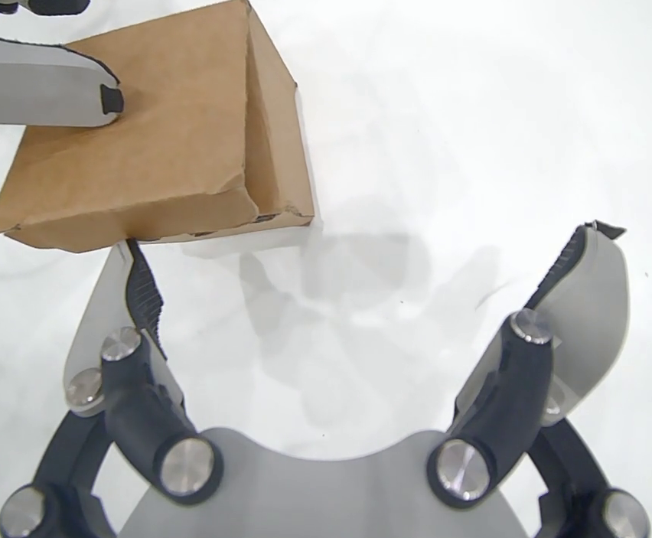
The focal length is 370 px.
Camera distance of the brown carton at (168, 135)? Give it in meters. Roughly 0.105 m from the viewpoint.
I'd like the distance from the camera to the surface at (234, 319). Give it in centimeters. I'd estimate 21.8 cm.
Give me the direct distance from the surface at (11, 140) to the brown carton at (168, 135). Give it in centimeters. Roughly 19.9 cm.
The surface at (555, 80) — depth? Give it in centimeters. That's 17.6 cm.
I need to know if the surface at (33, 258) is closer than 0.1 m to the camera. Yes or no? No
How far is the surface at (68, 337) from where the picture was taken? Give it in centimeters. Looks like 23.5 cm.
